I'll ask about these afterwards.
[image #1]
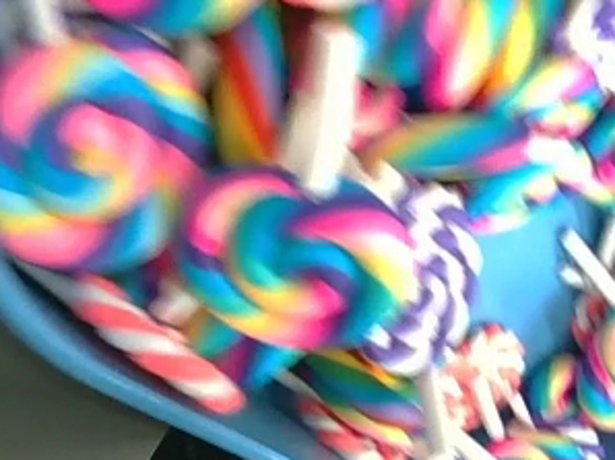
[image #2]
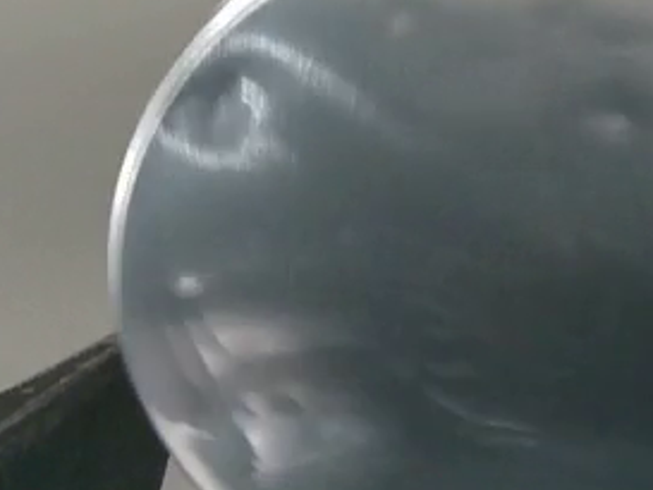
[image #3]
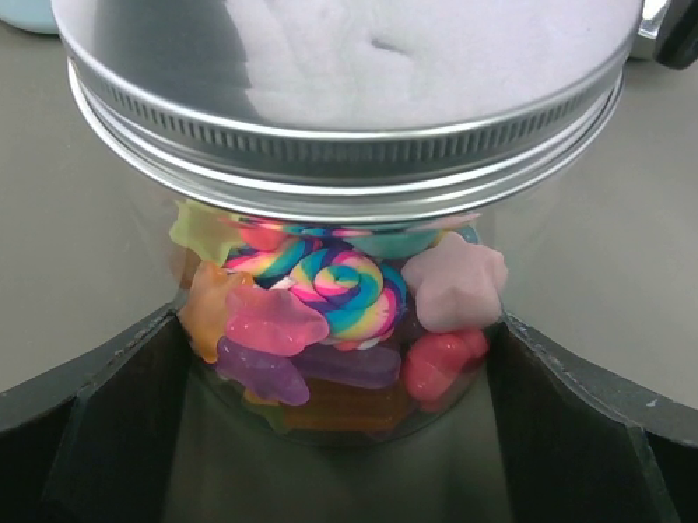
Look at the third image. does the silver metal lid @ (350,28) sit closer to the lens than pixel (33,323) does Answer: Yes
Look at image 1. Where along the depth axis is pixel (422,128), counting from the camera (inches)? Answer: 5
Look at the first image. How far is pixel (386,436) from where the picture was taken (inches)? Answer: 5
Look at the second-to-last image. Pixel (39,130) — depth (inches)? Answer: 8
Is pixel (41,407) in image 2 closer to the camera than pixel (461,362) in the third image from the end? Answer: Yes
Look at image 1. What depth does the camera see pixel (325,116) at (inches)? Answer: 4
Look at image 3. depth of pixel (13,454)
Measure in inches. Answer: 3
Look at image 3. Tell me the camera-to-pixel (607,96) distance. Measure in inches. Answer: 3
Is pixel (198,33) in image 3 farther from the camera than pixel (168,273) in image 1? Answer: No
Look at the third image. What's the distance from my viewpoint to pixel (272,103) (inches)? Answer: 3
